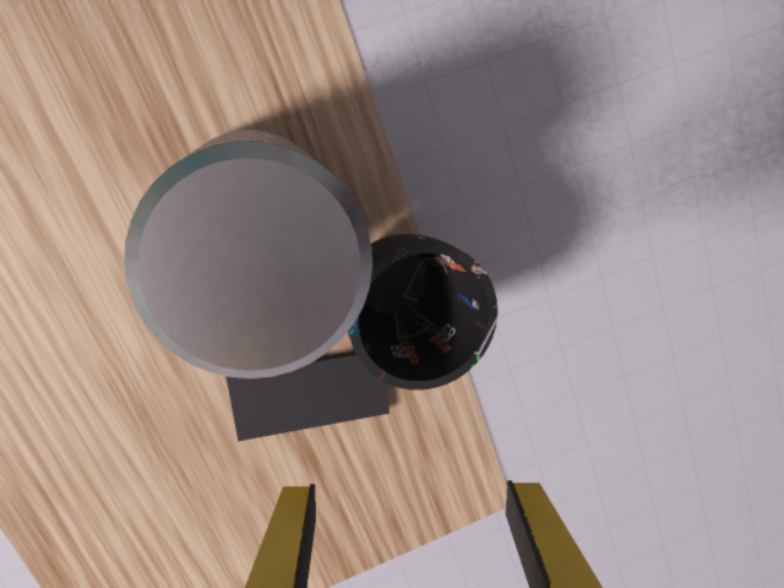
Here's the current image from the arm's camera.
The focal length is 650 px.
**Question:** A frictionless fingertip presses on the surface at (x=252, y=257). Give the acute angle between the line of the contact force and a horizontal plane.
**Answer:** 90 degrees

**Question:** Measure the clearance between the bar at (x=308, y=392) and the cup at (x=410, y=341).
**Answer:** 1.4 cm

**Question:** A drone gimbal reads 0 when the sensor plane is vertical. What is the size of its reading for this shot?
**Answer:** 70 degrees

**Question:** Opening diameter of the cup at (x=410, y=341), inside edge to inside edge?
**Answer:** 5.1 cm

